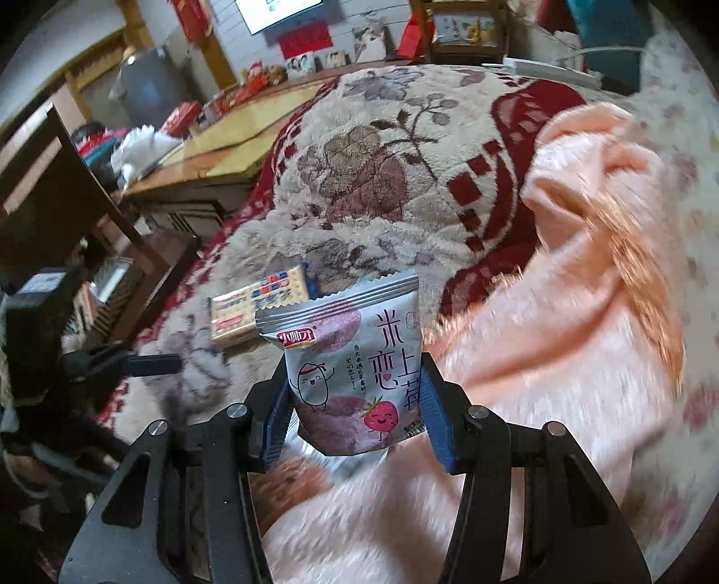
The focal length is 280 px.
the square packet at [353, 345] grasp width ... 5.2cm.
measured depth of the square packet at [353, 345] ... 9.9cm.
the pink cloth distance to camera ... 12.4cm.
